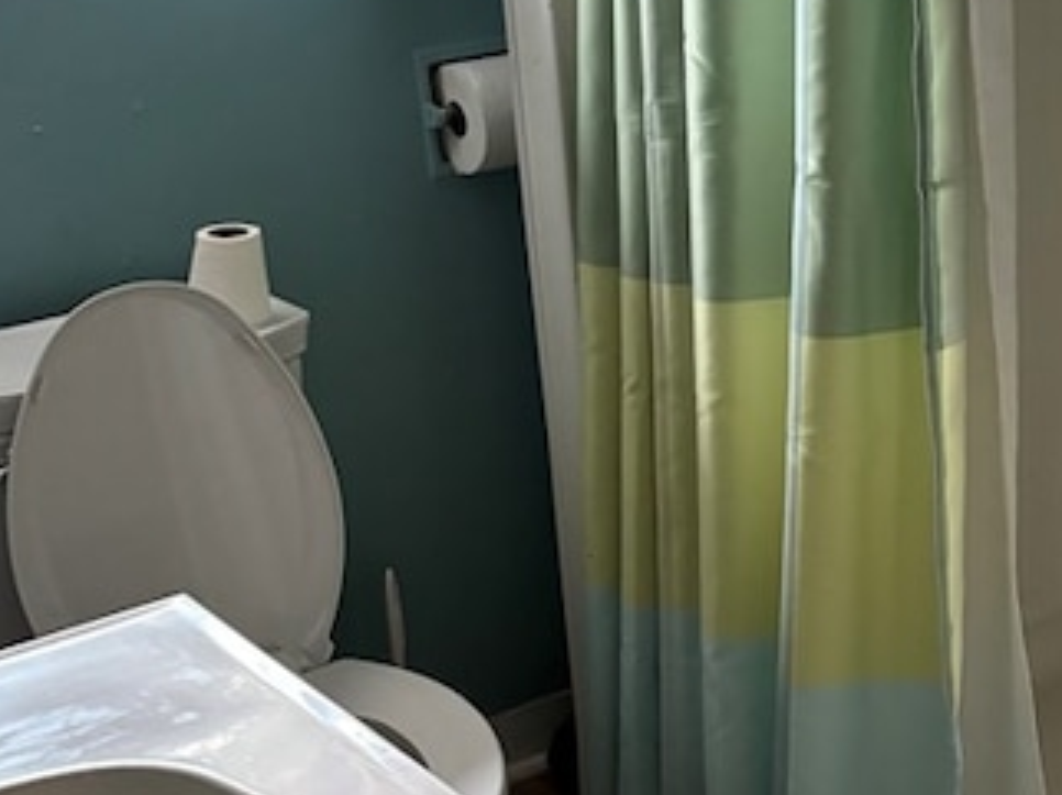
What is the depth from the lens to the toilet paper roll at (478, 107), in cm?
226.8
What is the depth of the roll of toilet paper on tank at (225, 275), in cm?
201.8
